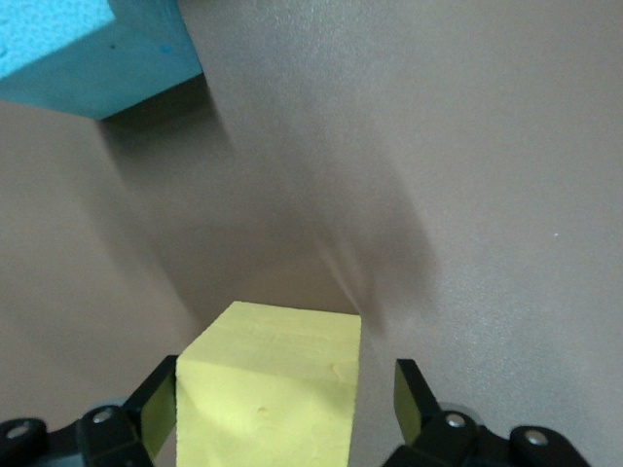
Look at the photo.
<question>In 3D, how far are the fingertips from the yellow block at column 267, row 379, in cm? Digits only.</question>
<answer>4.2</answer>
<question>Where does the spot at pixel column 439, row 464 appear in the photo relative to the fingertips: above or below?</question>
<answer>below</answer>
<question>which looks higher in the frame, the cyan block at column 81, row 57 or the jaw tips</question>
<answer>the cyan block at column 81, row 57</answer>
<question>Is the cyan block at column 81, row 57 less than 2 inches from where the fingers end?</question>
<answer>no</answer>
